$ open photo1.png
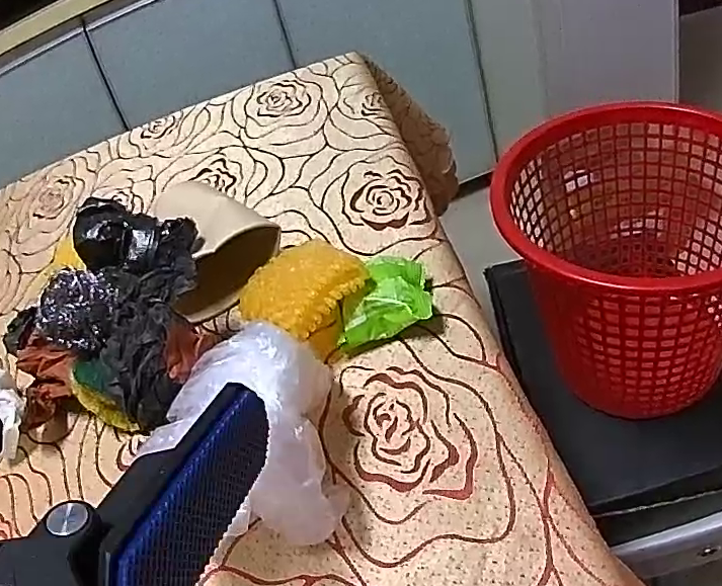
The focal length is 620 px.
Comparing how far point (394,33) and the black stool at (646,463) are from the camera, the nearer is the black stool at (646,463).
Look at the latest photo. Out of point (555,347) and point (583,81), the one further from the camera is point (583,81).
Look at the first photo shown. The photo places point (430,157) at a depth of 744 mm.
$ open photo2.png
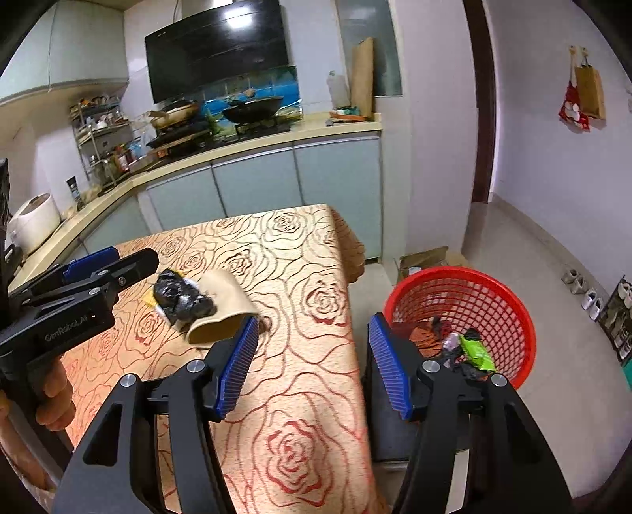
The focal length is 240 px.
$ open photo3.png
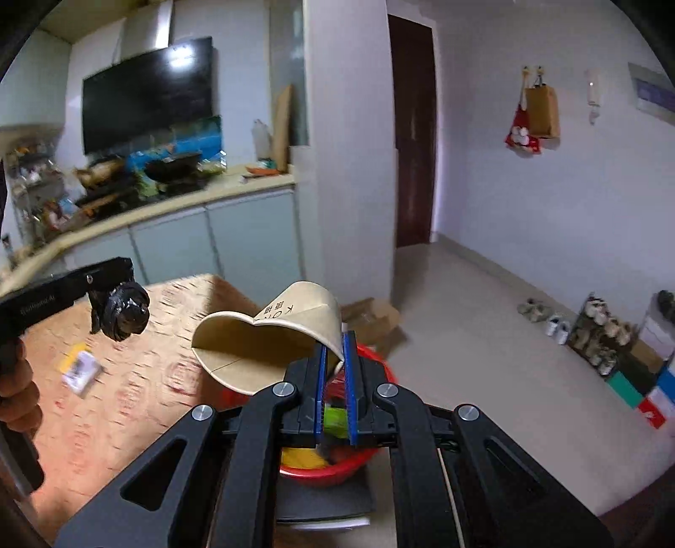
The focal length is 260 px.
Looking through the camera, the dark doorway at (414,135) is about 1774 mm away.
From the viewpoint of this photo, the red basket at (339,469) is 191 mm away.
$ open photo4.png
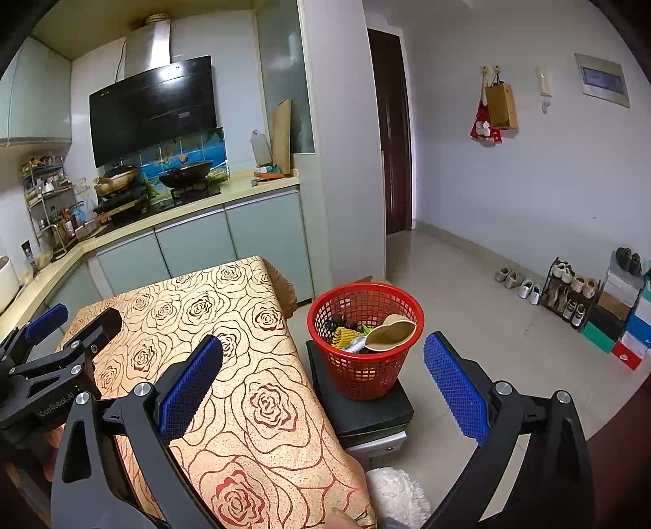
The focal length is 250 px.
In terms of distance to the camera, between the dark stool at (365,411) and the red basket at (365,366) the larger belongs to the dark stool.
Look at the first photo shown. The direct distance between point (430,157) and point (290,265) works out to 449 mm.
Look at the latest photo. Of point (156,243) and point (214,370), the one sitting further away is point (156,243).
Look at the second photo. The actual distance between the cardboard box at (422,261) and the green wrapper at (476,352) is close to 824 mm.
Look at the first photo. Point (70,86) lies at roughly 1065 mm from the camera.
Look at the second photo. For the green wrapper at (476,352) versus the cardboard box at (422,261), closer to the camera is the green wrapper.
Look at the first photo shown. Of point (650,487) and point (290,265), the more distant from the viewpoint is point (650,487).
